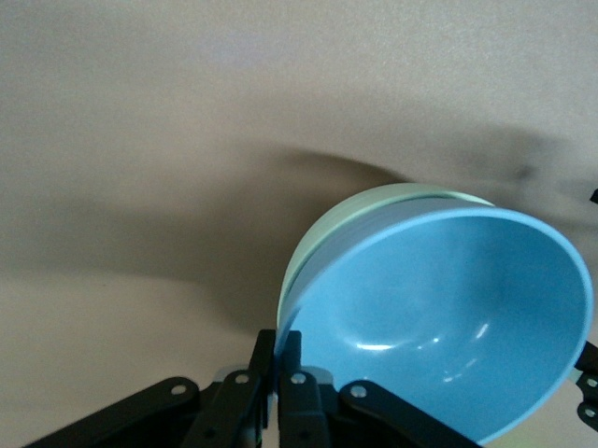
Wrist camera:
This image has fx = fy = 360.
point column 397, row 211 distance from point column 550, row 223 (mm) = 168
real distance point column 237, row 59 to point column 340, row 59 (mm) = 50
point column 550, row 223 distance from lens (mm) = 240
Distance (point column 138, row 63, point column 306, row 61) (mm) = 79
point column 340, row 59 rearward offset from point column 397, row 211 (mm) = 42
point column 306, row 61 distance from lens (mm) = 176
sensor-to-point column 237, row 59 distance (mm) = 172
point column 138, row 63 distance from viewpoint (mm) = 167
